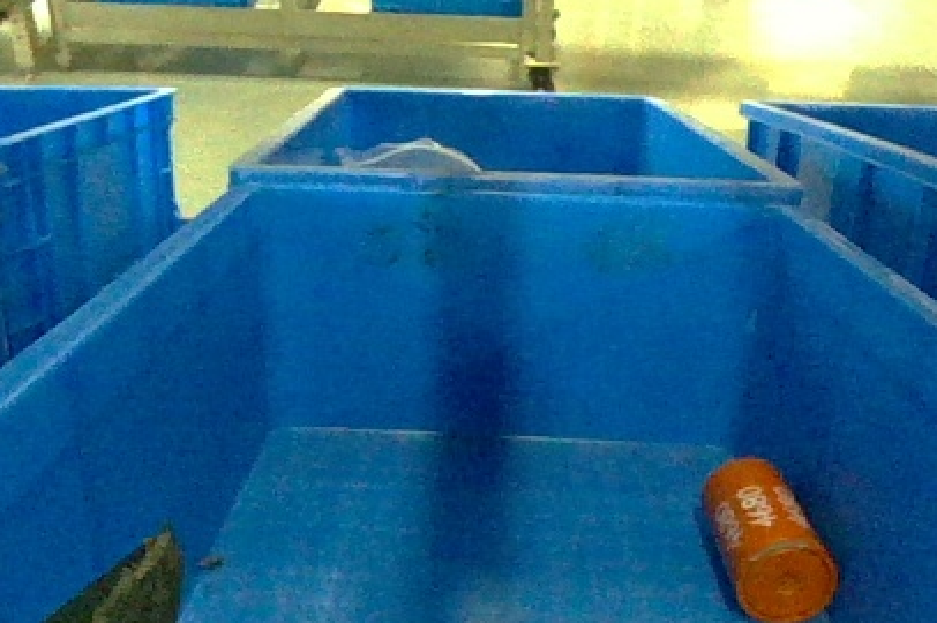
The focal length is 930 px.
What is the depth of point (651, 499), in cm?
52.7
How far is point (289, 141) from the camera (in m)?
0.686
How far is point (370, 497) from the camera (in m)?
0.517
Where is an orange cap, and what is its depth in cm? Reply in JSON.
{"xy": [781, 568], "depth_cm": 41.0}
